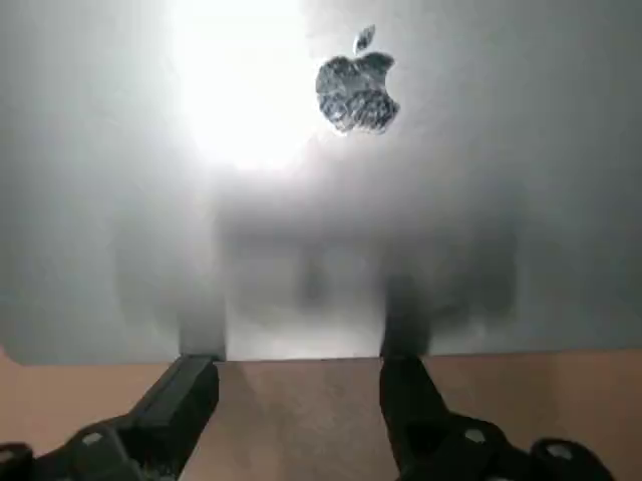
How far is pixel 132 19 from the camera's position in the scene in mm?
131

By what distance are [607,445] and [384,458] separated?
0.317 ft

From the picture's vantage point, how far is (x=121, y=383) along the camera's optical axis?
0.565ft

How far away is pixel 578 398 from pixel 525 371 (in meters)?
0.027

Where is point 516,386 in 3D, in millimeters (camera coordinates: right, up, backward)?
(82, -60, -164)

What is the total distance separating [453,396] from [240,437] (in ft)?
0.316

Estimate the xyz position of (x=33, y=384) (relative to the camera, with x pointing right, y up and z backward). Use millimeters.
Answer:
(-132, -64, -175)

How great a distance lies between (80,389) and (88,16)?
0.502 ft

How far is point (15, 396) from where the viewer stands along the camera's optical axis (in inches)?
6.99

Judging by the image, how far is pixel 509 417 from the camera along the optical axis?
167 mm

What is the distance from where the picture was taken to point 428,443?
0.324 ft

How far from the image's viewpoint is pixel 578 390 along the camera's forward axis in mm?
163

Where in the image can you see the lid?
(351, 200)

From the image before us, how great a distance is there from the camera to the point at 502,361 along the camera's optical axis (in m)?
0.162

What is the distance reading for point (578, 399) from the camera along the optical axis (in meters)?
0.164
